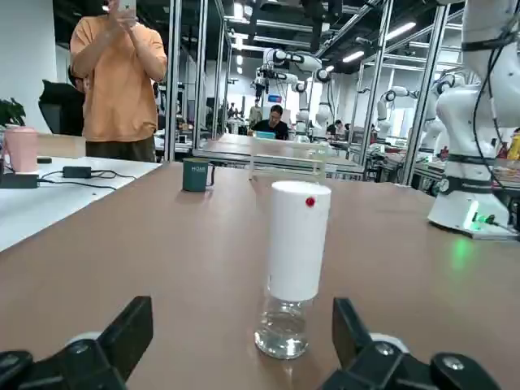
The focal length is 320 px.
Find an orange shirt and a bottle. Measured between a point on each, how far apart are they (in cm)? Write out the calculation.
Orange shirt: at (119, 110), depth ≈ 162.5 cm
Bottle: at (301, 203), depth ≈ 29.1 cm
Offset across the image ≈ 90.1 cm
Depth offset = 162.5 − 29.1 = 133.4 cm
Distance = √(offset across the image² + depth offset²) = √(90.1² + 133.4²) = 161.0 cm
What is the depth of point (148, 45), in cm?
163.2
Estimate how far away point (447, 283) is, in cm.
55.6
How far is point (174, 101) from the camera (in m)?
1.43
